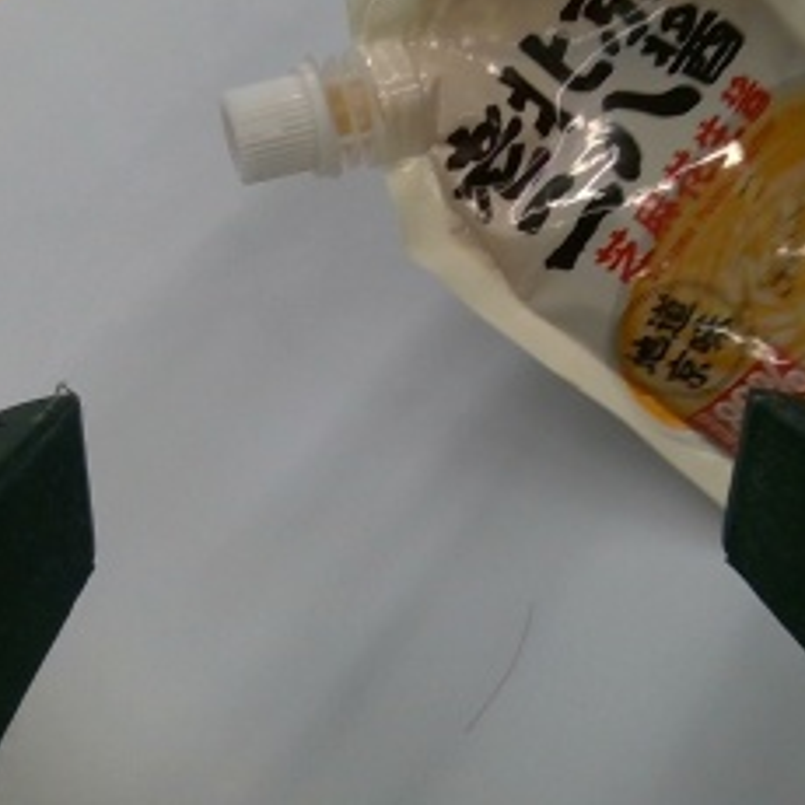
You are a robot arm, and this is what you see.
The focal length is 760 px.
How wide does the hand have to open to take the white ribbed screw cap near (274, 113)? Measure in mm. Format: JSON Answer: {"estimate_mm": 18}
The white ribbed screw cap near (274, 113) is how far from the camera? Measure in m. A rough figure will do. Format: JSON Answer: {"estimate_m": 0.14}
